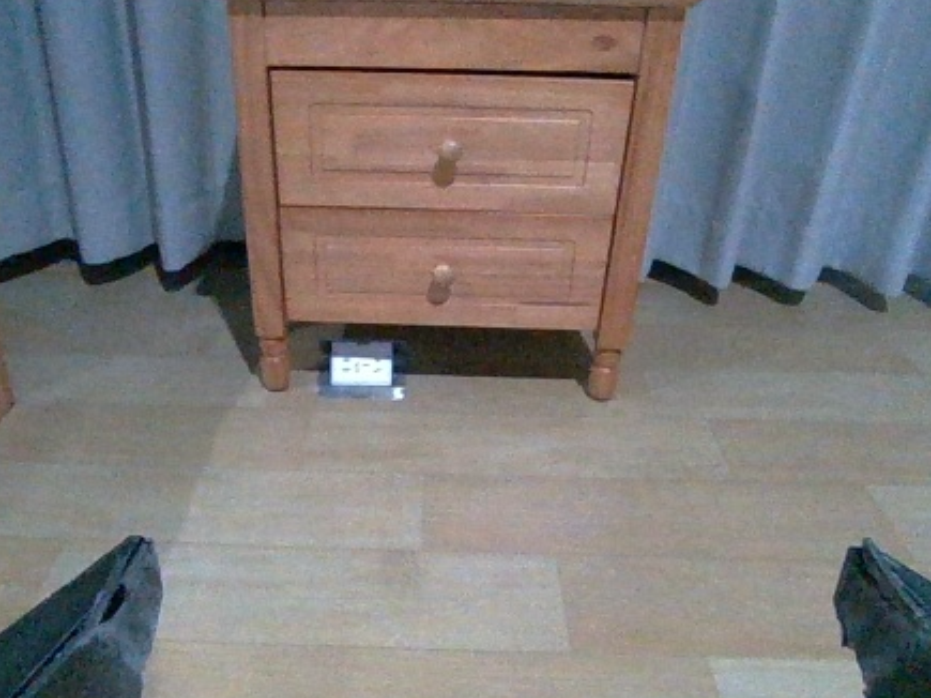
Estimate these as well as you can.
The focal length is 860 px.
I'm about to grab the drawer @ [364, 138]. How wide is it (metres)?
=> 0.134 metres
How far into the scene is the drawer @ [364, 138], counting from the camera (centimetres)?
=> 88.3 centimetres
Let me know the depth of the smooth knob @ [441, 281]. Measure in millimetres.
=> 949 millimetres
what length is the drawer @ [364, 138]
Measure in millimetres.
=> 360 millimetres
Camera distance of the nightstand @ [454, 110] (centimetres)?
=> 87.0 centimetres
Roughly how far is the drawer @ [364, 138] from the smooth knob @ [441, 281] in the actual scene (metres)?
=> 0.175 metres
